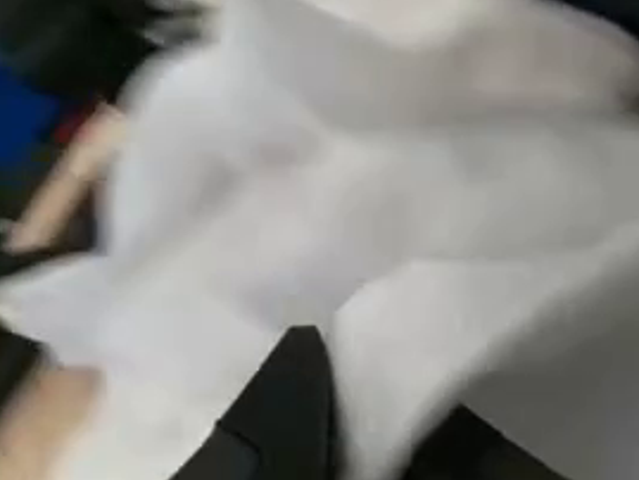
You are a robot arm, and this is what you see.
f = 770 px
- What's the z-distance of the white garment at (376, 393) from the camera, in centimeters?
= 8.6
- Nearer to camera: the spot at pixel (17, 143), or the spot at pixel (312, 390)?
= spot at pixel (312, 390)
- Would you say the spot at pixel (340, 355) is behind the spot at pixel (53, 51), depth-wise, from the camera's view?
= no
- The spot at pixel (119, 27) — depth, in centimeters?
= 51.4
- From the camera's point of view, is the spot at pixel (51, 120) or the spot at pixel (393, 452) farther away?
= spot at pixel (51, 120)
